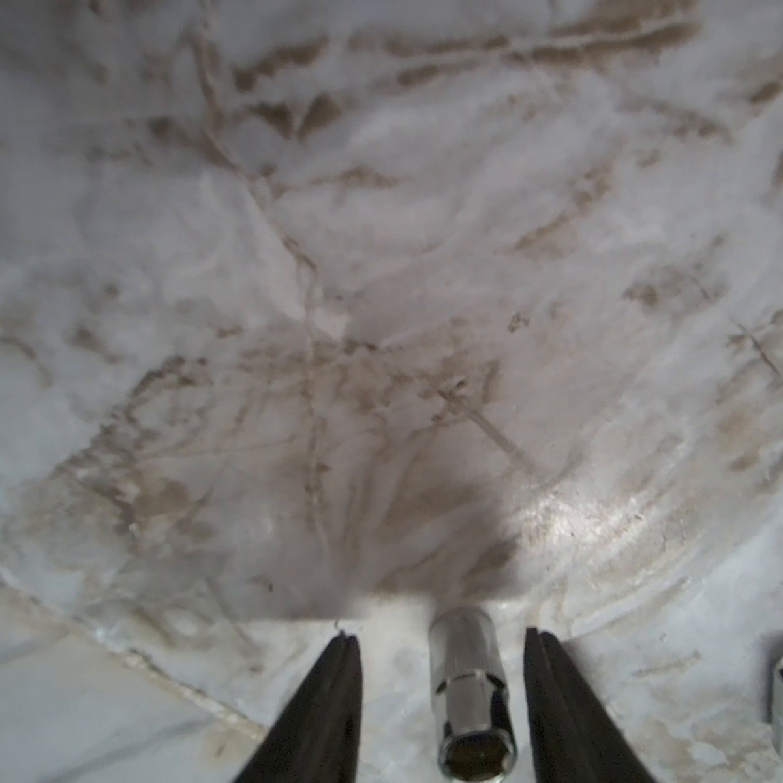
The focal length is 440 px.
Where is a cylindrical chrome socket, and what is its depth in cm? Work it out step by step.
Position in the image: (470, 693)
Edge pixels: (430, 700), (507, 691)
Size in the image = sqrt((507 - 430)^2 + (700 - 691)^2) = 78 px
Physical size ≈ 1.6 cm
Distance = focal length * physical size / size in the image = 440 * 1.6 / 78 = 9.0 cm
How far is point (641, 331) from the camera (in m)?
0.091
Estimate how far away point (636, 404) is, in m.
0.095
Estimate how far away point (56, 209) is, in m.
0.077
